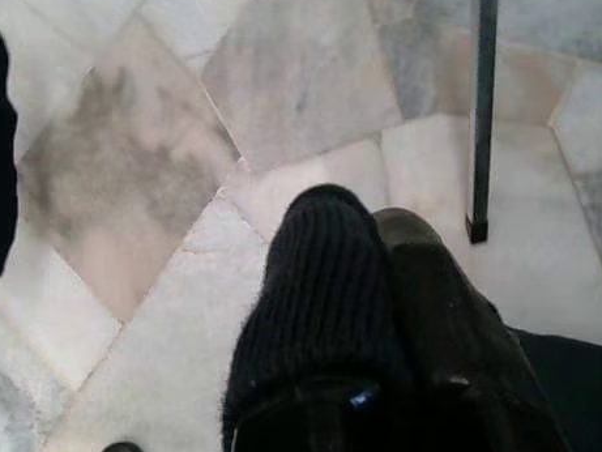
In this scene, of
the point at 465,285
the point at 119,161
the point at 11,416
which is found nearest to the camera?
the point at 465,285

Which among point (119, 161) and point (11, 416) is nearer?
point (11, 416)

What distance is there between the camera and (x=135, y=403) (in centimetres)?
69.0

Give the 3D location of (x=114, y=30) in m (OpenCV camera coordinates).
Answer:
(-0.316, -0.330, 0.904)

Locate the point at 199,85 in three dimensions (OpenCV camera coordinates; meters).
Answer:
(-0.162, -0.221, 0.848)

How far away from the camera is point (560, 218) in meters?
0.729

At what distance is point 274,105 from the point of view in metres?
0.821

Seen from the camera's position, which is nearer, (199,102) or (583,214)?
(583,214)

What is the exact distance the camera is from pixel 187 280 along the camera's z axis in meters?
0.742

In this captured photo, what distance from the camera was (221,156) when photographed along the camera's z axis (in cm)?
80.3

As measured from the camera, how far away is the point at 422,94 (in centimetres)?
80.0

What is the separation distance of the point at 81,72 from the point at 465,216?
2.143ft

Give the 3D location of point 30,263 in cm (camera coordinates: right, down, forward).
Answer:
(-40.3, 5.6, 77.7)

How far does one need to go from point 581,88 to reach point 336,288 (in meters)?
0.848

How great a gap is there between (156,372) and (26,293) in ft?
0.779

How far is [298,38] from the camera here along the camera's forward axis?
85.5cm

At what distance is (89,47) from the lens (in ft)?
2.949

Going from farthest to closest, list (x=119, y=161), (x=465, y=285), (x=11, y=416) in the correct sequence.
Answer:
(x=119, y=161) → (x=11, y=416) → (x=465, y=285)

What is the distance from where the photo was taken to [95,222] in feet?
2.588

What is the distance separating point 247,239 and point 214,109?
0.729 feet

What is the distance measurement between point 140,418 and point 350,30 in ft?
2.127

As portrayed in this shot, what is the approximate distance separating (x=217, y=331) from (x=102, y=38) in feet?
1.786

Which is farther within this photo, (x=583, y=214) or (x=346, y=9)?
(x=346, y=9)
